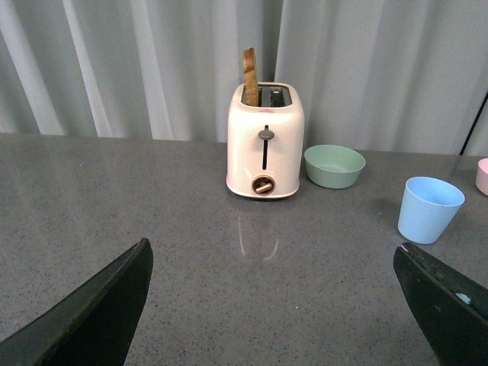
the cream toaster at column 264, row 133_width (cm) = 12.2
the cup at column 415, row 221 maximum length (cm) = 10.3
